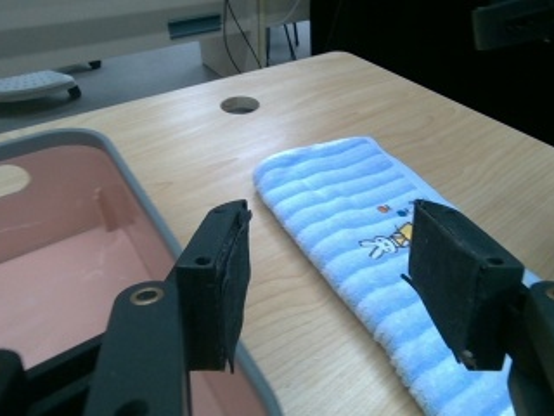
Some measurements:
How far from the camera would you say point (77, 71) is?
75.2 inches
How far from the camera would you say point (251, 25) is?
58.4 inches
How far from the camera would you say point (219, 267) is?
2.9 inches
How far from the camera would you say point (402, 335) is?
8.7 inches
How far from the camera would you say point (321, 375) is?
8.8 inches
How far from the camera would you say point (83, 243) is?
11.6 inches
